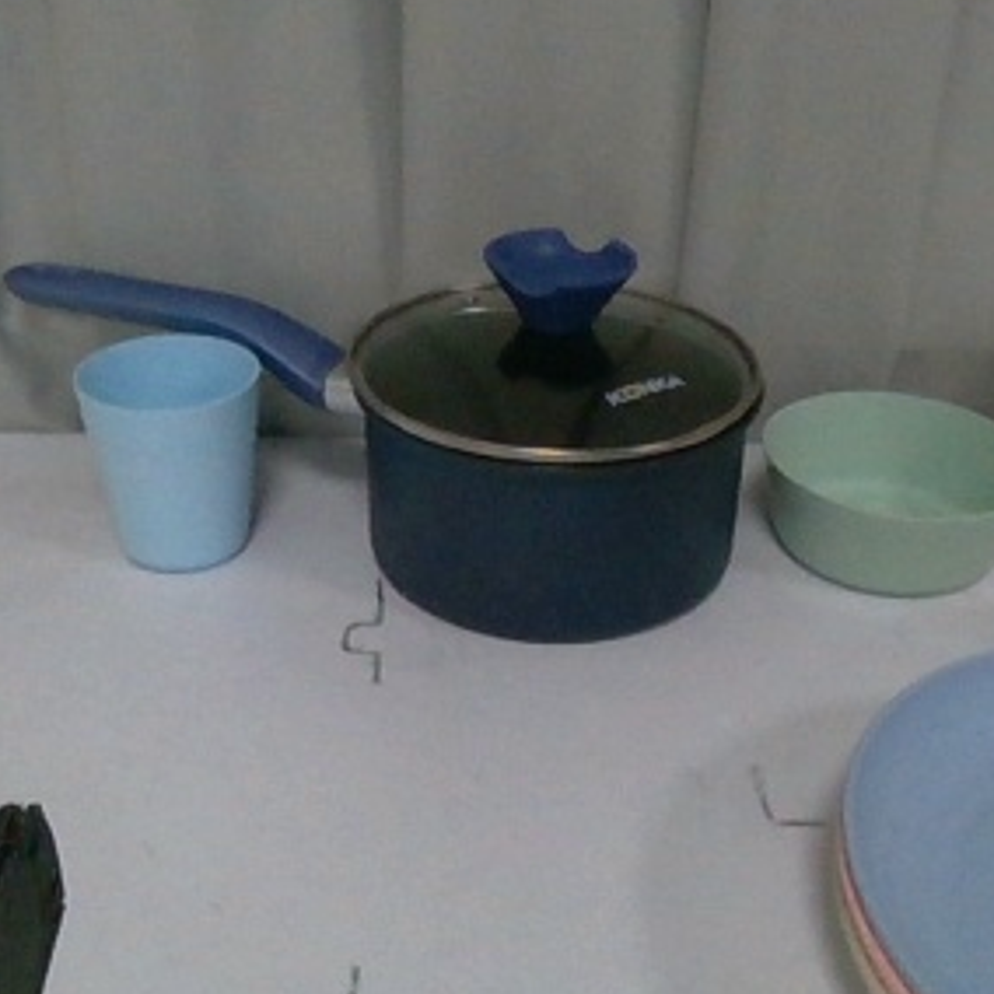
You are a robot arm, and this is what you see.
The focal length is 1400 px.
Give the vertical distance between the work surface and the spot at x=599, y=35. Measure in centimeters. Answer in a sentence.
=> Measured up from the work surface, the spot at x=599, y=35 is at 21.1 centimeters.
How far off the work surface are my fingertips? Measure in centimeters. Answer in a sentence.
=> The fingertips are 25.5 centimeters off the work surface.
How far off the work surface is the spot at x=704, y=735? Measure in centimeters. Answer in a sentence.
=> The spot at x=704, y=735 is 0.0 centimeters above the work surface.
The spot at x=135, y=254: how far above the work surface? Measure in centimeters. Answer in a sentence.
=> The spot at x=135, y=254 is 11.0 centimeters above the work surface.
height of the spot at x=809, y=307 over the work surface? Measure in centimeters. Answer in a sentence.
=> Measured up from the work surface, the spot at x=809, y=307 is at 8.7 centimeters.
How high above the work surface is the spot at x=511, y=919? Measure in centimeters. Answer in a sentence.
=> The spot at x=511, y=919 is 0.0 centimeters above the work surface.
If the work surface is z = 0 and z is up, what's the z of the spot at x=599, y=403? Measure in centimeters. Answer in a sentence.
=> Measured up from the work surface, the spot at x=599, y=403 is at 9.9 centimeters.
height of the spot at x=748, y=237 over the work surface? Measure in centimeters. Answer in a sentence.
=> Measured up from the work surface, the spot at x=748, y=237 is at 12.2 centimeters.
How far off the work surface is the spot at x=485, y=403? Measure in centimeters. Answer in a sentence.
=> Measured up from the work surface, the spot at x=485, y=403 is at 9.8 centimeters.
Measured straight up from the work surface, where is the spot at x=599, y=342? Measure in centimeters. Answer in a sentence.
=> Relative to the work surface, the height of the spot at x=599, y=342 is 10.4 centimeters.
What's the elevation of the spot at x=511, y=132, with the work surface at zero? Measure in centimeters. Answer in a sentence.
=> Relative to the work surface, the height of the spot at x=511, y=132 is 16.9 centimeters.
